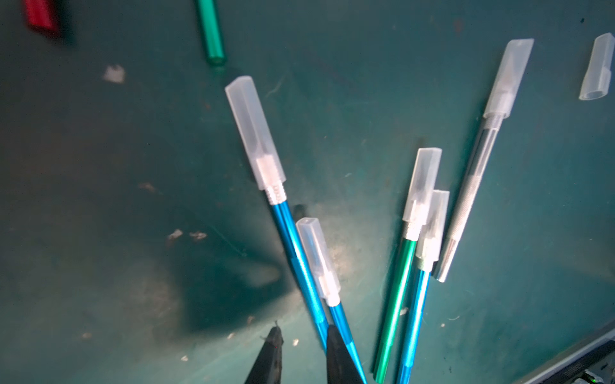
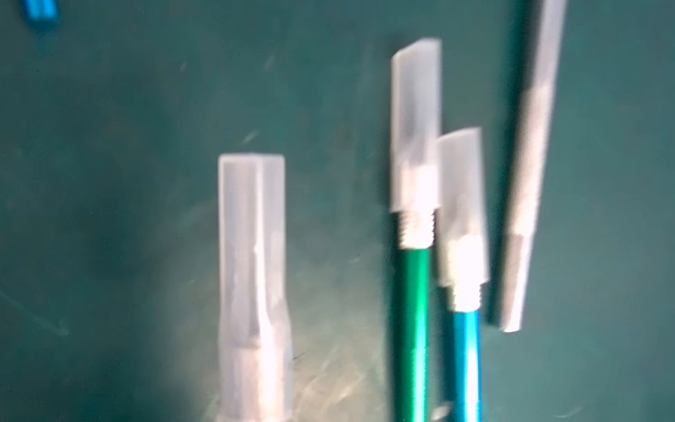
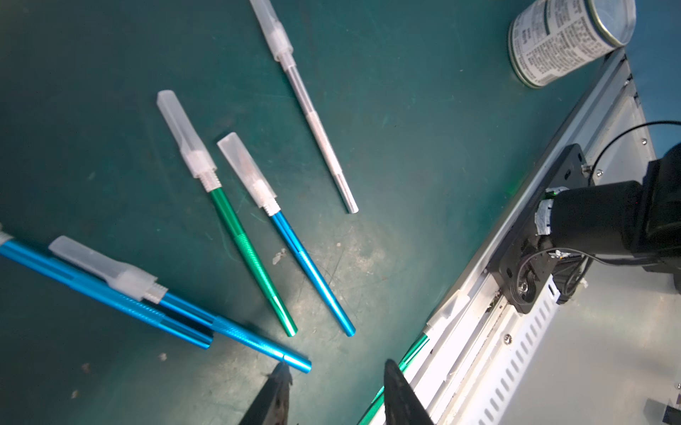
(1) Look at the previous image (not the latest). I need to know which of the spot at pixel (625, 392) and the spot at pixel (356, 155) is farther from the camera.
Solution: spot at pixel (625, 392)
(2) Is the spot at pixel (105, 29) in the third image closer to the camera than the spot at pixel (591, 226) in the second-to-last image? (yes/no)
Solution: Yes.
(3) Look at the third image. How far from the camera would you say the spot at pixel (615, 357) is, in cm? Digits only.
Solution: 33
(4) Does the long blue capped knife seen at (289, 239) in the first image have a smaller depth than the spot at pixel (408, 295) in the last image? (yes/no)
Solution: Yes.
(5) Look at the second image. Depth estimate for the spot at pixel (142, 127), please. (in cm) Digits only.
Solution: 11
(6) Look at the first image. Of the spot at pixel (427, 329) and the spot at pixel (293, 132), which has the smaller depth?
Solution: spot at pixel (293, 132)
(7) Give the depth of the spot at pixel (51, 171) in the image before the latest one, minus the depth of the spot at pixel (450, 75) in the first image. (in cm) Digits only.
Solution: -2
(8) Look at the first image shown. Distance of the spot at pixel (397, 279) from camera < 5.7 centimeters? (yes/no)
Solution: No.
